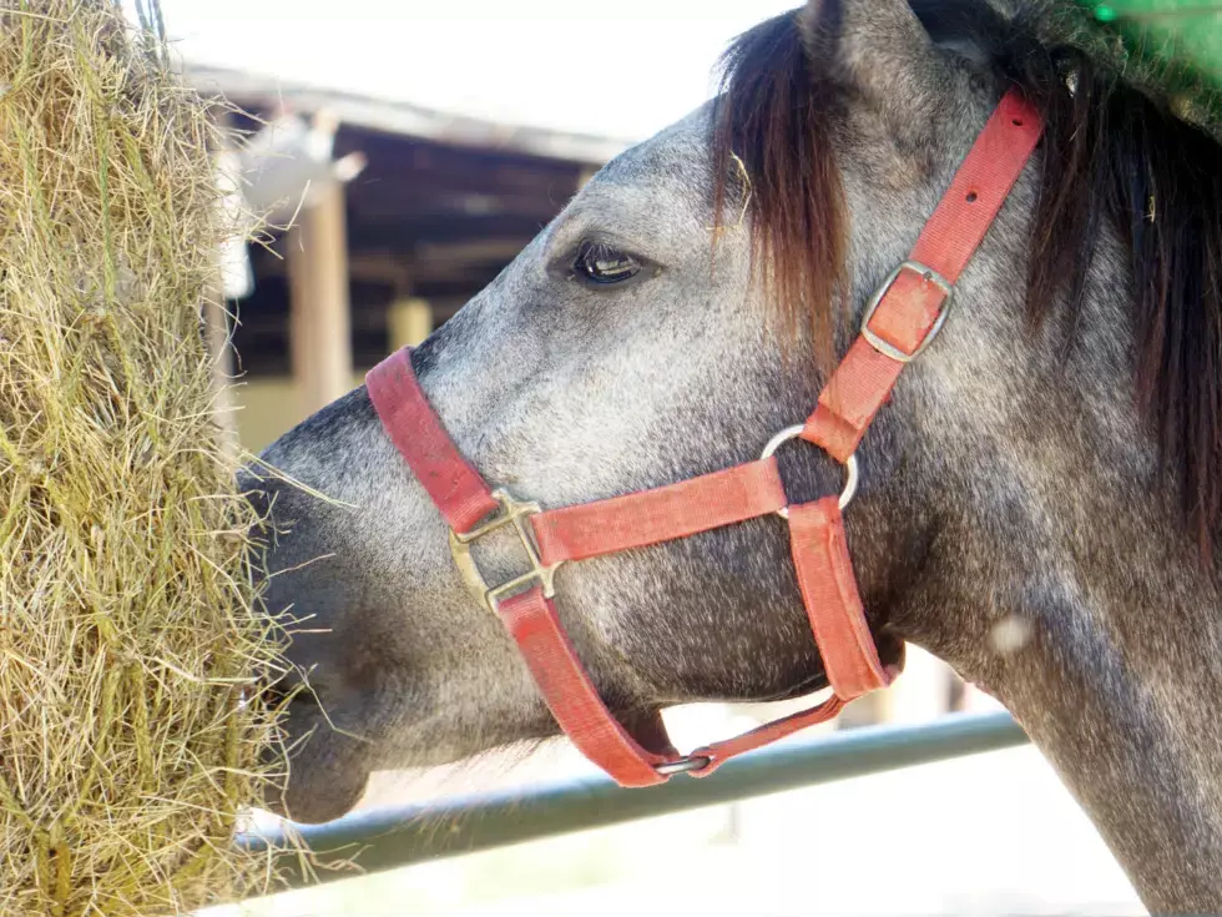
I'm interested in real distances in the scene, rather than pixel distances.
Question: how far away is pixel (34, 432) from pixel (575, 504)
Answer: 25.4cm

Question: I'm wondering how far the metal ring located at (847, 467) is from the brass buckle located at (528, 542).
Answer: 16.0cm

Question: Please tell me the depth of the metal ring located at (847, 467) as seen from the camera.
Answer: 77.1cm

